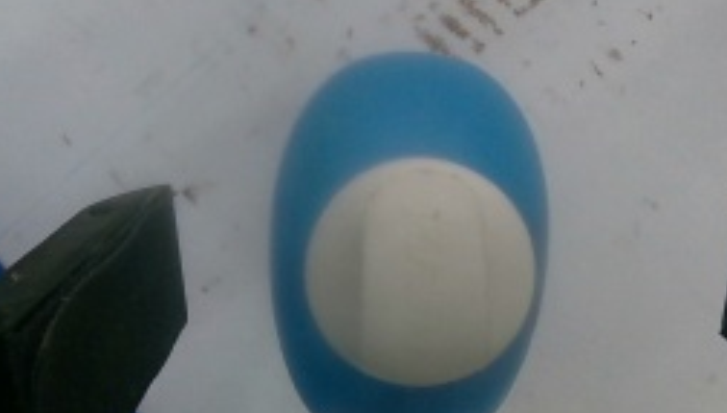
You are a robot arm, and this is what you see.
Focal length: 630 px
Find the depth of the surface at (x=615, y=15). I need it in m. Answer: ~0.263 m
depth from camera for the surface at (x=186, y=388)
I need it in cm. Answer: ~28.8 cm
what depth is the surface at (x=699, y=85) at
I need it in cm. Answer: ~26.6 cm
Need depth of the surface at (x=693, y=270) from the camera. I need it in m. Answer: ~0.277 m
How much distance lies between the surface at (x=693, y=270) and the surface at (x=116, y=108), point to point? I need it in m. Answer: ~0.265 m
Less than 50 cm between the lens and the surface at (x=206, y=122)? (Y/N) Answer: Y
